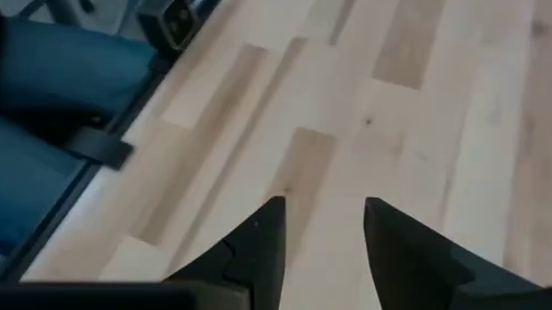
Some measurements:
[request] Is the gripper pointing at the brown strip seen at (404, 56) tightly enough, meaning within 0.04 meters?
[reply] no
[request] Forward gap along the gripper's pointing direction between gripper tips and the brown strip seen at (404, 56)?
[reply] roughly 26.1 centimeters
